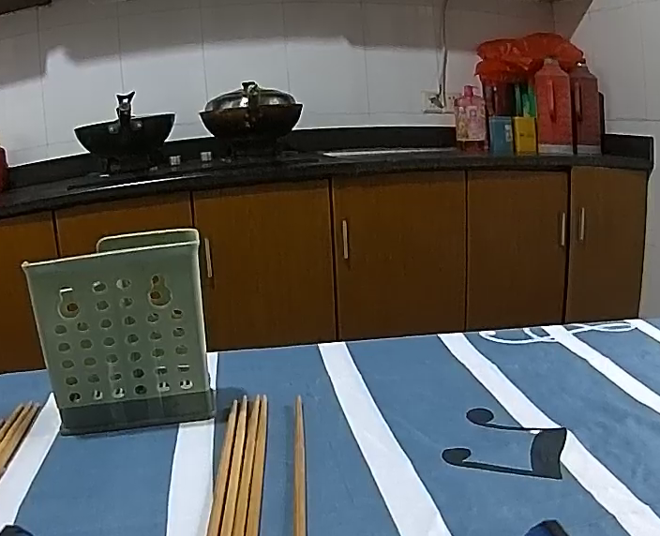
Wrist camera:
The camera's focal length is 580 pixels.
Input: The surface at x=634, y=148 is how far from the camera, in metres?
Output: about 1.87 metres
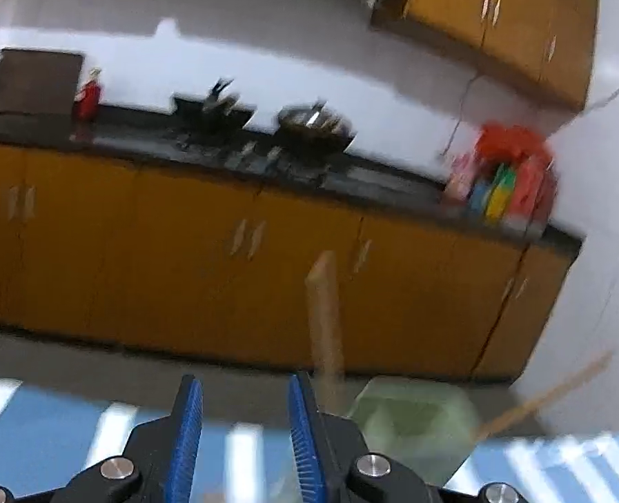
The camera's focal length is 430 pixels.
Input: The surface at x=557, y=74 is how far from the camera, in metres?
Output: about 1.67 metres
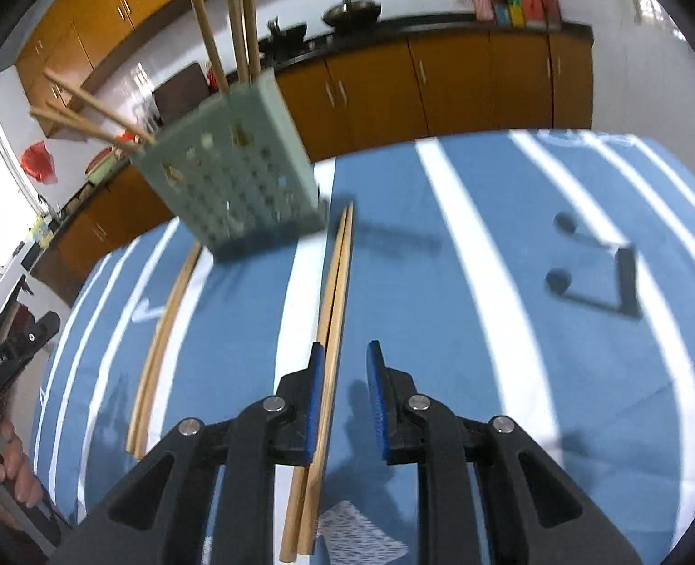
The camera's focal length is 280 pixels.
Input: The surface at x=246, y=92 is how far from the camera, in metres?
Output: about 0.14 metres
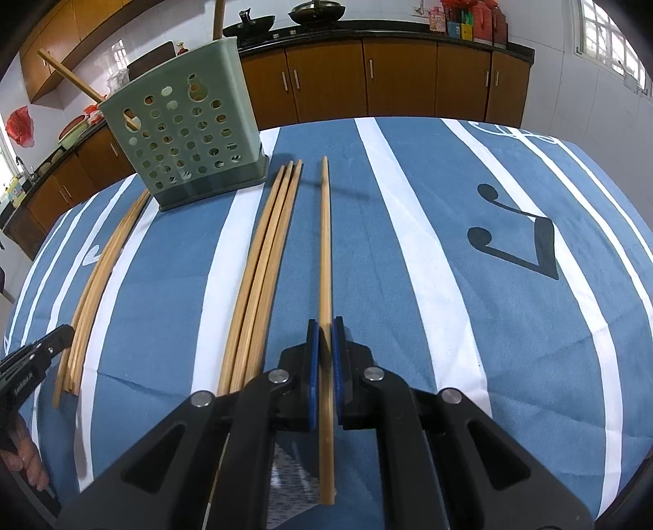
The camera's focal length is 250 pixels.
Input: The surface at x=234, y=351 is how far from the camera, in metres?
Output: about 0.12 metres
